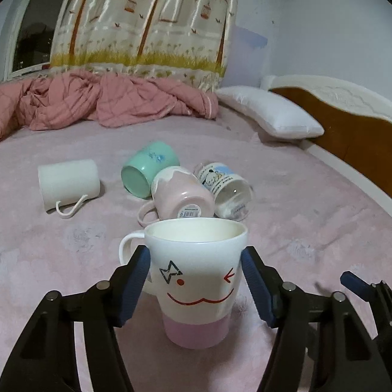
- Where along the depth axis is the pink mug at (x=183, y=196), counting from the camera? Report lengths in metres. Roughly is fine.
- 0.24 metres
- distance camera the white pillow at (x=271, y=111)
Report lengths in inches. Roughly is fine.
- 29 inches
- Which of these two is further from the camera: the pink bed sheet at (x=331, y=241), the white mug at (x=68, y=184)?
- the pink bed sheet
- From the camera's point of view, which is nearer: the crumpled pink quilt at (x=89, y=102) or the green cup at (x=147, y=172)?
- the green cup
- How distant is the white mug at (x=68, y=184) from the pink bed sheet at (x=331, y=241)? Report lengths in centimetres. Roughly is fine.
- 50 centimetres
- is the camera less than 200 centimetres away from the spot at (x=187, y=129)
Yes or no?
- yes
